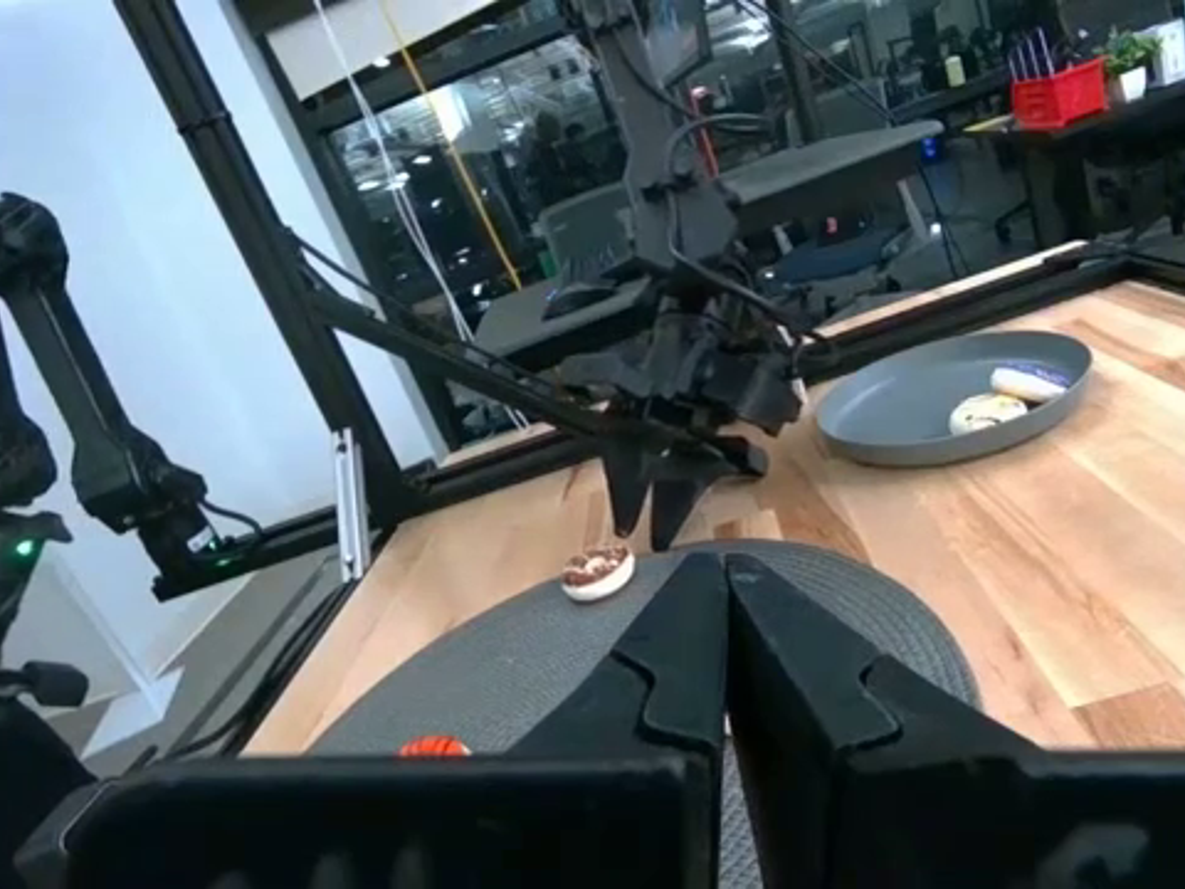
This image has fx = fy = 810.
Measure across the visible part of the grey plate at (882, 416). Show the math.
Actual span ≈ 18.5 cm
Edges: (818, 427), (1087, 373)
Span in the image = √((1087 − 818)² + (427 − 373)²) = 274 px
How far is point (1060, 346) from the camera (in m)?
0.584
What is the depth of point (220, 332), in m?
3.097
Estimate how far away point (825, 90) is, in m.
3.311
